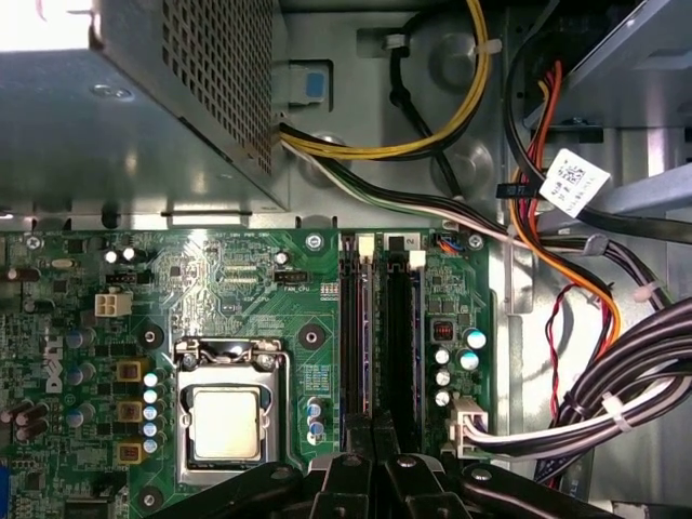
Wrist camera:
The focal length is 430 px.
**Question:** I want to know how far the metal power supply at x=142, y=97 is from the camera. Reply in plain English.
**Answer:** The range from the camera to the metal power supply at x=142, y=97 is 7.1 cm.

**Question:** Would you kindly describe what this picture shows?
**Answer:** The picture looks down into an open desktop computer, with its circuit board, processor, memory slots, metal power supply and bundled cables visible above a black gripper at the bottom edge.

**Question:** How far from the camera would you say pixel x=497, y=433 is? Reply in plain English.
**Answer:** The camera sees pixel x=497, y=433 at a depth of 19.6 cm.

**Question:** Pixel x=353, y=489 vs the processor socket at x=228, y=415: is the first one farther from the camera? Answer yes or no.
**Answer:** No

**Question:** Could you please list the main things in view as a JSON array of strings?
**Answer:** ["computer case", "motherboard", "power supply", "processor in its socket", "memory slots", "memory modules", "cables", "white label", "black gripper"]

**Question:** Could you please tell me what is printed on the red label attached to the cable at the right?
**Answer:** The label on that cable is actually white rather than red, and its small print isn't clearly readable.

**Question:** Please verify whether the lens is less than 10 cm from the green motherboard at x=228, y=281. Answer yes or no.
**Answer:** No

